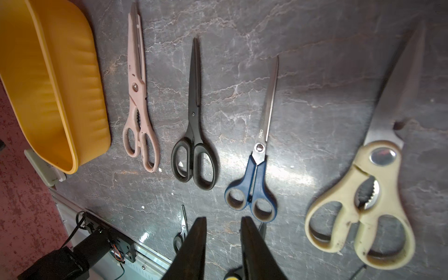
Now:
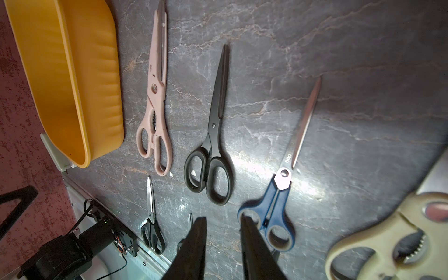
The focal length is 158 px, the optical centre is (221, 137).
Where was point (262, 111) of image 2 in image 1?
[234, 94]
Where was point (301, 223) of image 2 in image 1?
[280, 193]
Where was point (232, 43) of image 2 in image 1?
[200, 36]
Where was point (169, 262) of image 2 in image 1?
[167, 261]
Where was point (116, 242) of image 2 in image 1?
[113, 251]
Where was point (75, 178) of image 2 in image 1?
[64, 193]
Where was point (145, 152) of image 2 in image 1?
[132, 152]
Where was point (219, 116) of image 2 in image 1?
[197, 104]
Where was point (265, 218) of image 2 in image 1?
[249, 194]
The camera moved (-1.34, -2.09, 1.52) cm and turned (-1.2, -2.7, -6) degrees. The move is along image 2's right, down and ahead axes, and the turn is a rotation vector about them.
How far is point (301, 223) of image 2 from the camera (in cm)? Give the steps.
Same point in image 1: (280, 193)
Lens distortion: small, but non-square pixels can throw off triangulation
Depth ≈ 16.6 cm
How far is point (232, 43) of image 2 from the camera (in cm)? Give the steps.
Same point in image 1: (200, 36)
Lens distortion: small, but non-square pixels can throw off triangulation
Depth ≈ 14.9 cm
